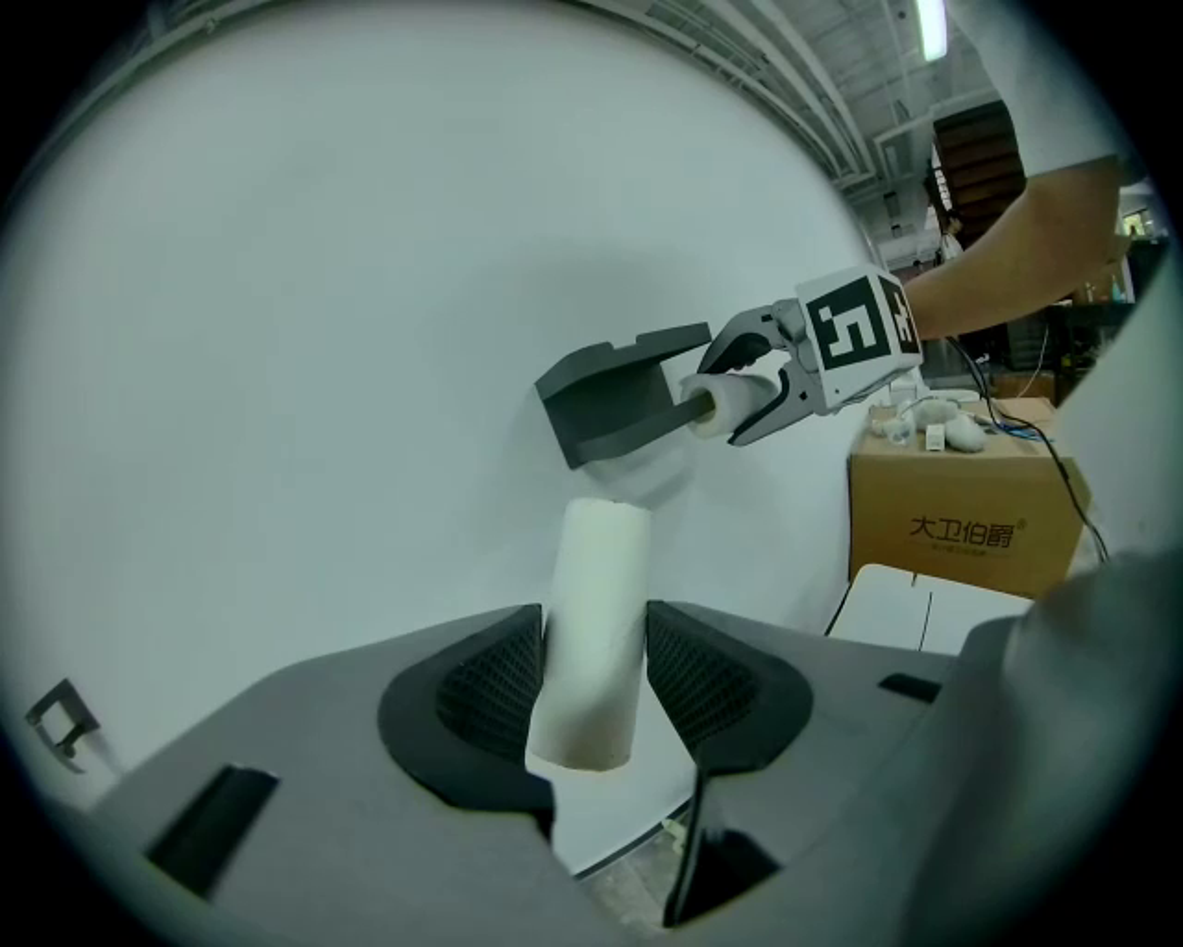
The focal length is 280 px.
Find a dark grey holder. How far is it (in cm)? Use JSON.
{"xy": [605, 400], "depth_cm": 31.4}
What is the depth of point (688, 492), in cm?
38.2
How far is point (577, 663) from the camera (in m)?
0.088
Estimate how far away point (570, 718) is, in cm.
8.0
